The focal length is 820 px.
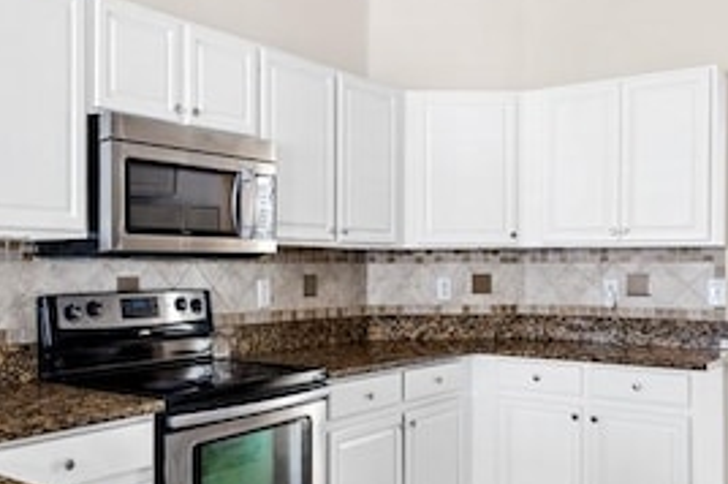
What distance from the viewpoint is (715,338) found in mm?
3780

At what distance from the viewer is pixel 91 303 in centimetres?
269

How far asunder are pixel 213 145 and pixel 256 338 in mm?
1004

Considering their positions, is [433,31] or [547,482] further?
[433,31]

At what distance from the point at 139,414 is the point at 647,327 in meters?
2.64

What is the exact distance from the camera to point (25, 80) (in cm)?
220

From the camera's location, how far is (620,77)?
398cm

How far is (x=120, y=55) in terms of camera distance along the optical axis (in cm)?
249

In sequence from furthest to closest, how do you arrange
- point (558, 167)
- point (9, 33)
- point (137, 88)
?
1. point (558, 167)
2. point (137, 88)
3. point (9, 33)

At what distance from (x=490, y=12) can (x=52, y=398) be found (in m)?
3.08

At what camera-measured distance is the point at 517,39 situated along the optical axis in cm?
439

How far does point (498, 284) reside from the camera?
4.28 m

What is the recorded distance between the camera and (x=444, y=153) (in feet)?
13.0

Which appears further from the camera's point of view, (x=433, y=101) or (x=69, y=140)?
(x=433, y=101)

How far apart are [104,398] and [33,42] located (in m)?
1.01

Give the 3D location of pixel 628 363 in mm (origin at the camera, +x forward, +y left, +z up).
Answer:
(3385, -1044, -490)

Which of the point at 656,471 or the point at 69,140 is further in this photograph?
the point at 656,471

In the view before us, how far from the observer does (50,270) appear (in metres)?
2.63

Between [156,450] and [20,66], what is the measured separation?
3.66 ft

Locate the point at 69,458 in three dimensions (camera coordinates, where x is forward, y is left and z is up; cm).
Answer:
(192, 72, -53)

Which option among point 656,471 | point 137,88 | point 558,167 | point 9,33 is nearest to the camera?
point 9,33

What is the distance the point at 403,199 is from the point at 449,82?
2.56ft

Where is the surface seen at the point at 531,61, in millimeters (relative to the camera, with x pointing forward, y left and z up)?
(4382, -840, 926)
